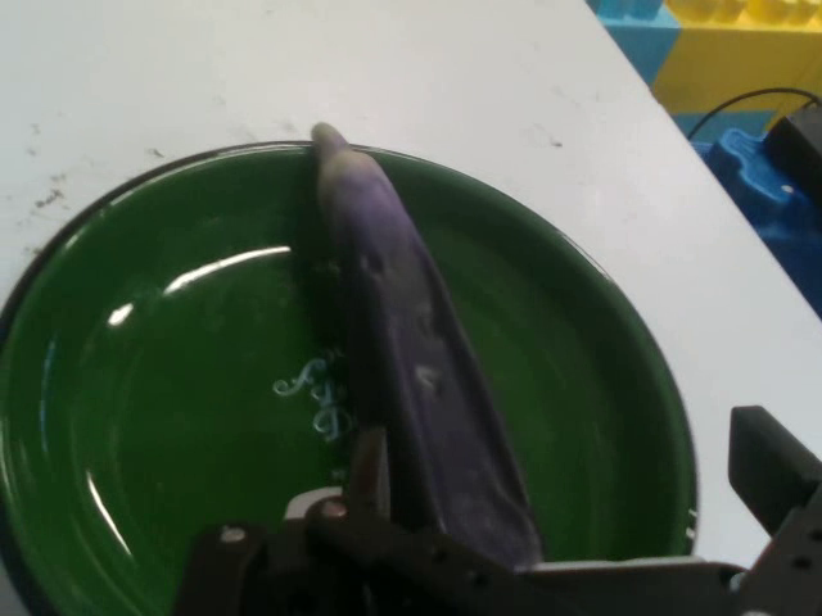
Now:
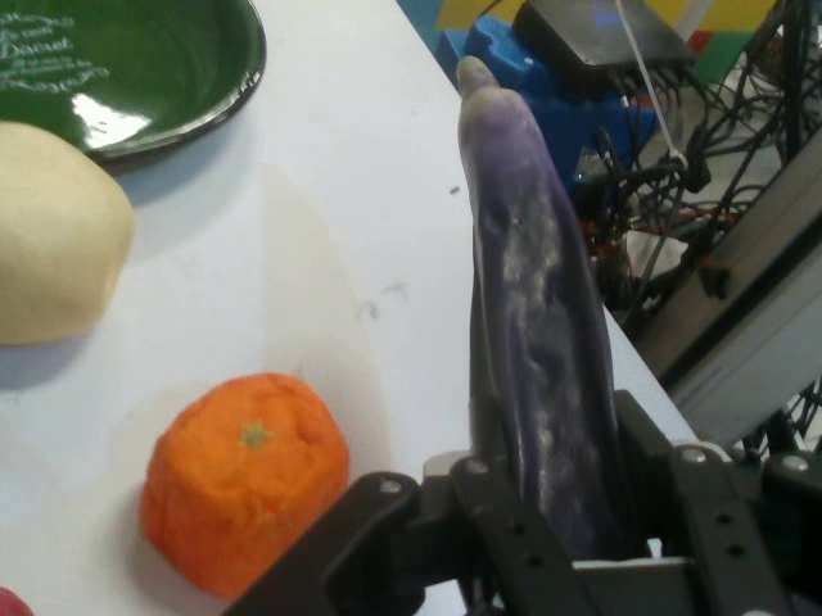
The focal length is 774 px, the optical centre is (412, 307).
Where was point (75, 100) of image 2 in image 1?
hidden
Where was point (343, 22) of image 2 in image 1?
[710, 287]
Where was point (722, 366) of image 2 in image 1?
out of view
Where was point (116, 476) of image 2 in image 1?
out of view
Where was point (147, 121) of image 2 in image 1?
hidden
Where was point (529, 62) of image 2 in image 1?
[788, 190]
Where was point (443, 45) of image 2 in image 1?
hidden
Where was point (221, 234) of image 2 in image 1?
out of view
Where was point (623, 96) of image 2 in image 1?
out of view
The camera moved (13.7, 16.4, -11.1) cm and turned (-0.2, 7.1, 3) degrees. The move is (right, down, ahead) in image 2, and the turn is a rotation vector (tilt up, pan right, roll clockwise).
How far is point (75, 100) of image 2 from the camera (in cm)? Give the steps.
Same point in image 1: hidden, so can't triangulate
Estimated depth ≈ 36.9 cm
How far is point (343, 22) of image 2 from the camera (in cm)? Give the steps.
Same point in image 1: (710, 287)
Lens distortion: small
Without the rotation = (710, 287) rotated by (0.2, -7.1, -3) degrees = (603, 273)
Parallax in x = 603 - 343 = 260 px
Pixels from centre = 603 - 412 = 191 px
Depth = (focal length × move right - pixels from centre × move ahead) / parallax = (774 × 13.7 - 191 × (-11.1)) / 260 = (10603.8 - (-2120.1)) / 260 = 12723.9 / 260 = 48.9 cm
